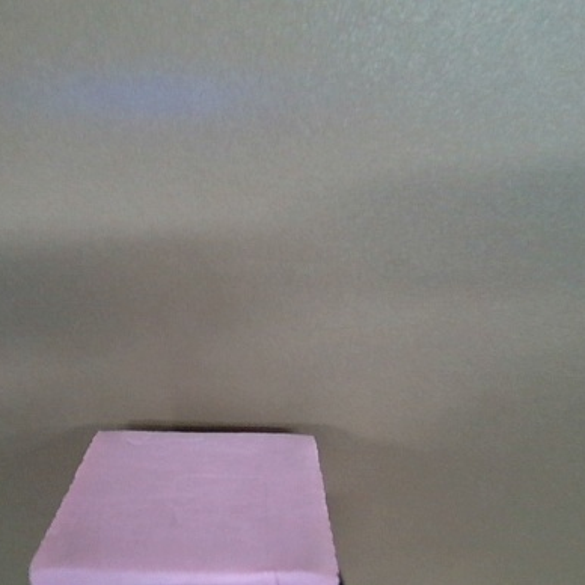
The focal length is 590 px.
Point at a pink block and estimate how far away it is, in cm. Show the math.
Pixel: (186, 567)
Edge pixels: (30, 576), (336, 576)
Apparent size = 336 - 30 = 306 px
Actual size: about 6.0 cm
Distance from the camera = focal length * actual size / apparent size = 590 * 6.0 / 306 = 11.6 cm
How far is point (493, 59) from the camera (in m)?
0.139
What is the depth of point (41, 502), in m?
0.192
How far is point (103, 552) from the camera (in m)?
0.118
